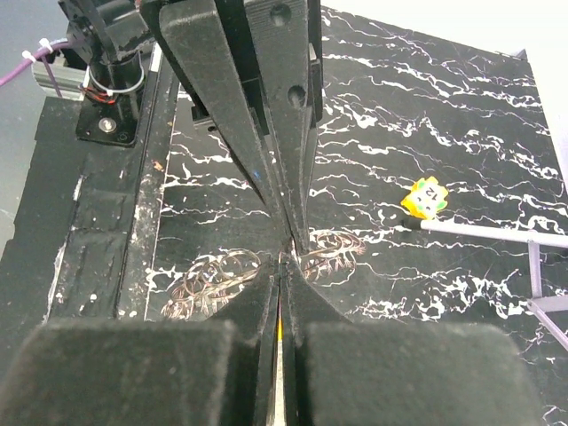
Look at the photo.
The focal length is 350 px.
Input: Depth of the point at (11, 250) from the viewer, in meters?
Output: 0.369 m.
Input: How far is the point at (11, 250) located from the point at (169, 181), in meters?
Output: 0.182 m.
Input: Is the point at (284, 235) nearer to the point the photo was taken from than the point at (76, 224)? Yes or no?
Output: Yes.
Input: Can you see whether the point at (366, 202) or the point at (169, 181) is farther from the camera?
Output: The point at (366, 202).
